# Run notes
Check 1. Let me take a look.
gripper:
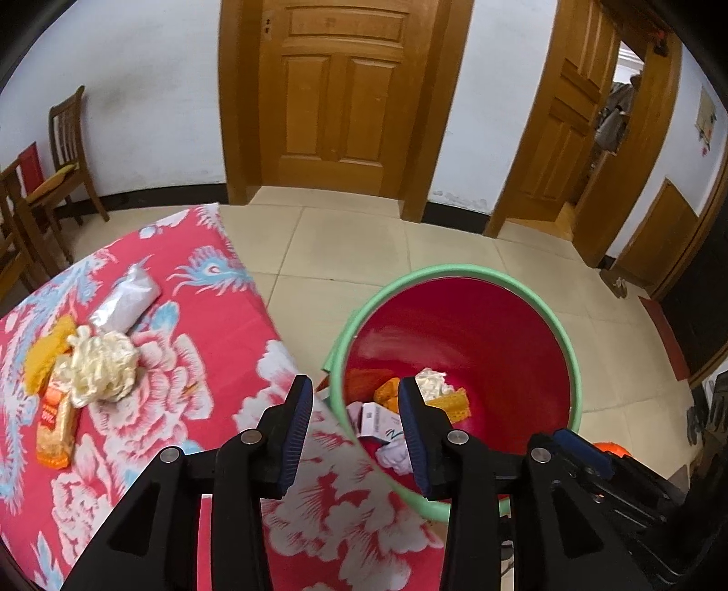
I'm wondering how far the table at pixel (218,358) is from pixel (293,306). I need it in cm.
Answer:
75.2
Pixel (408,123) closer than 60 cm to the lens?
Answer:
No
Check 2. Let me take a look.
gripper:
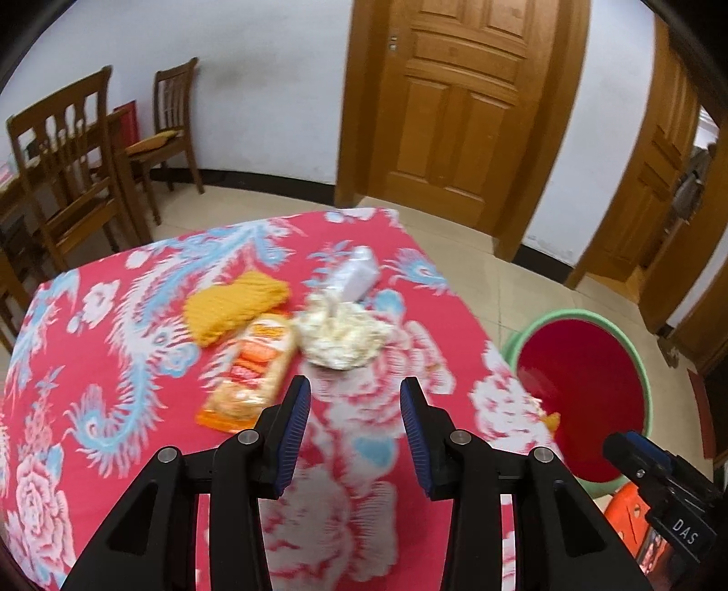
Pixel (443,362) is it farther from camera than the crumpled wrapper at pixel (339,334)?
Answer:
Yes
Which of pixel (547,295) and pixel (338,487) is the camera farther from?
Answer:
pixel (547,295)
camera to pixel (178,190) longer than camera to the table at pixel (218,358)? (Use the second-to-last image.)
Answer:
Yes
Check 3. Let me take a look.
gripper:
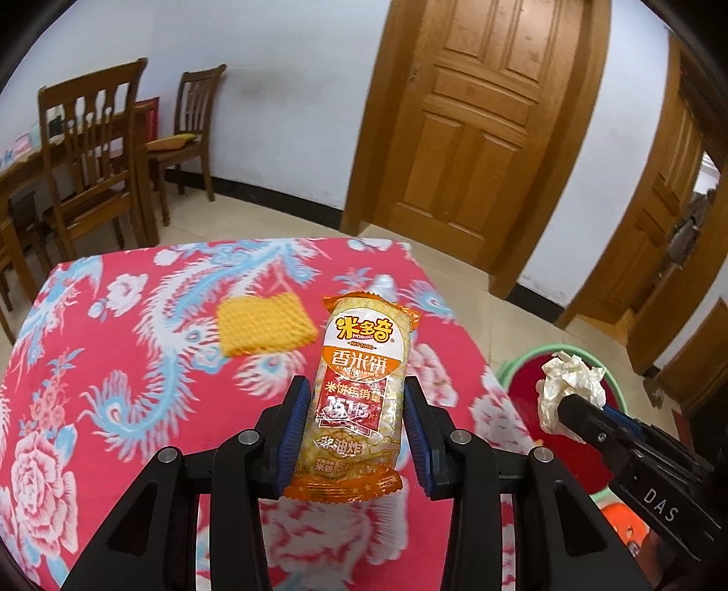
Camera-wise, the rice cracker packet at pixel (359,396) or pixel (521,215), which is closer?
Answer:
rice cracker packet at pixel (359,396)
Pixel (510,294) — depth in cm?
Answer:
133.9
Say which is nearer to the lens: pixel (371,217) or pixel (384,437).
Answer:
pixel (384,437)
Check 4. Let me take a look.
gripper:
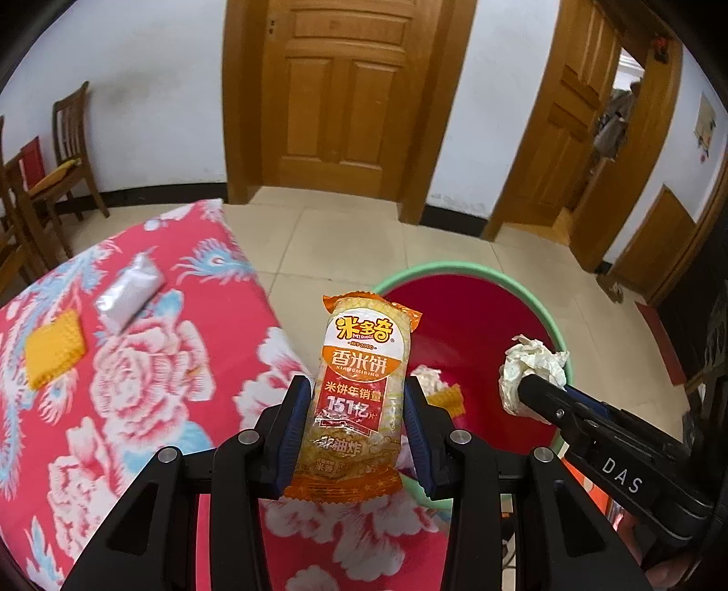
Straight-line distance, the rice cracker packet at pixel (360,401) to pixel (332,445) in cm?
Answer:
2.1
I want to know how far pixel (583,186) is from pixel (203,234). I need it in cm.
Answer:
261.5
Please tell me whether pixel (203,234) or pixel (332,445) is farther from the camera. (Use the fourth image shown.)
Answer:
pixel (203,234)
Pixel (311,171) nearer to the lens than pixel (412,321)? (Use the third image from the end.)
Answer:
No
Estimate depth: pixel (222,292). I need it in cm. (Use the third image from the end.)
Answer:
21.9
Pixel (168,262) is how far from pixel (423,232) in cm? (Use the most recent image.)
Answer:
124.0
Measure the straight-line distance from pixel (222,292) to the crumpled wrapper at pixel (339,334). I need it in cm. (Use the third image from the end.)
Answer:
11.3
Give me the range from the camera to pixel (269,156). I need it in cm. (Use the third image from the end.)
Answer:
134.3
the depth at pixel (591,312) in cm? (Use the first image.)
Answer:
111.9
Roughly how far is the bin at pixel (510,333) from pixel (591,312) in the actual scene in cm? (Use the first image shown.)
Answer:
133.6
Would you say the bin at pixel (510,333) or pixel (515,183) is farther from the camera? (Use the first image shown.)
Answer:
pixel (515,183)
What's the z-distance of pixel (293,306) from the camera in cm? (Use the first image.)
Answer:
92.1
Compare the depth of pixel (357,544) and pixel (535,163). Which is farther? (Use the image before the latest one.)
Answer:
pixel (535,163)
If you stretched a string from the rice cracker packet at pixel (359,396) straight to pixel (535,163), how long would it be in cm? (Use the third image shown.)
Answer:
152.3
